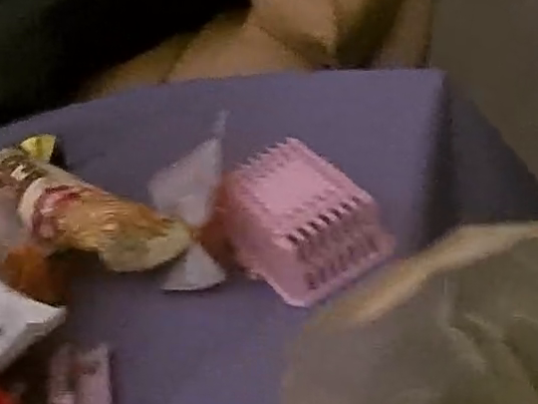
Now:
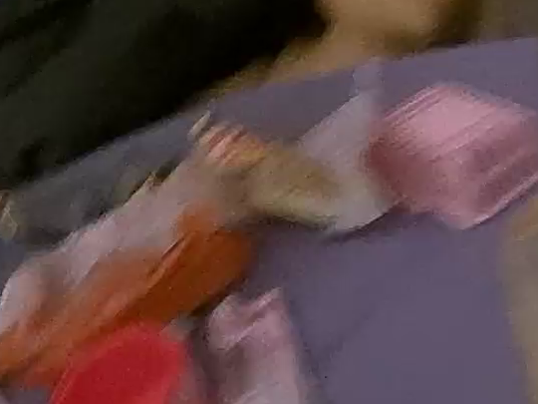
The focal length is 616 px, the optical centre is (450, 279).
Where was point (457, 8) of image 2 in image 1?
[364, 23]
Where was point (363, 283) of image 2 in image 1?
[184, 355]
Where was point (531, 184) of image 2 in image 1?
[368, 265]
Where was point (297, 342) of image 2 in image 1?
out of view
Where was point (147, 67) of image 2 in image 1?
[55, 44]
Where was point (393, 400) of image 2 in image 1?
out of view
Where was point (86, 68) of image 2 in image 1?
out of view
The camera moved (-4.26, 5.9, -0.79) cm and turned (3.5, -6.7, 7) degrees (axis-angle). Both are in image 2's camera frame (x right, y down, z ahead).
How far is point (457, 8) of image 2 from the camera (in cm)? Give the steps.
In image 1: (364, 23)
Lens distortion: too large to triangulate
Depth ≈ 51.4 cm
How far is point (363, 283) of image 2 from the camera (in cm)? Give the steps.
In image 1: (184, 355)
Lens distortion: too large to triangulate
Depth ≈ 26.6 cm
